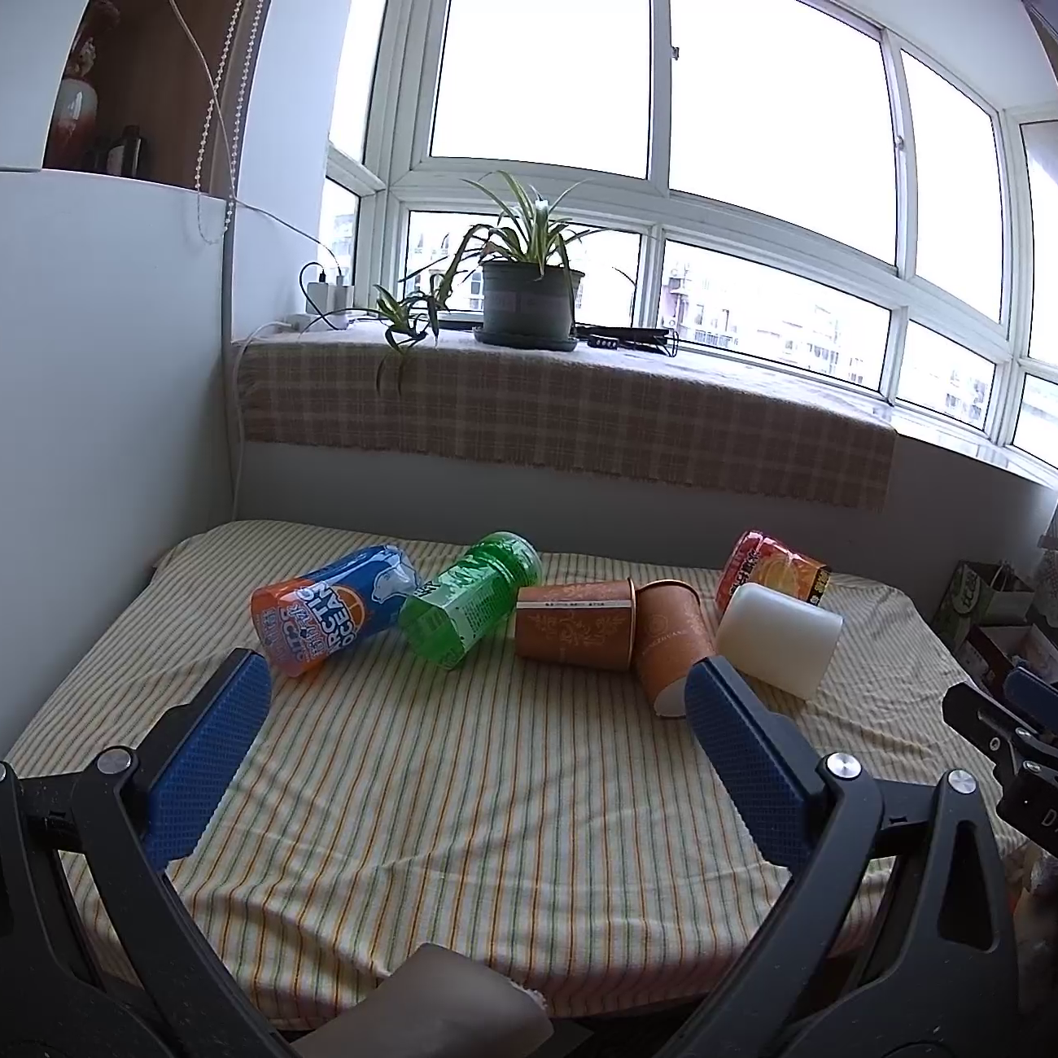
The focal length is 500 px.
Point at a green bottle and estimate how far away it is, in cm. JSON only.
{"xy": [451, 615], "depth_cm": 33.3}
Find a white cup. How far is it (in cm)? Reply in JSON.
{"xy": [771, 637], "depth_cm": 32.0}
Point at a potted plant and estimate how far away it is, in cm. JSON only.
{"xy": [532, 281], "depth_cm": 60.0}
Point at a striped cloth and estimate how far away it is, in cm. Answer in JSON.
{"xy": [513, 813], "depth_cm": 24.3}
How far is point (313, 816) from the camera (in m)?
0.228
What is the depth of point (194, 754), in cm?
7.0
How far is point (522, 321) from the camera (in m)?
0.627
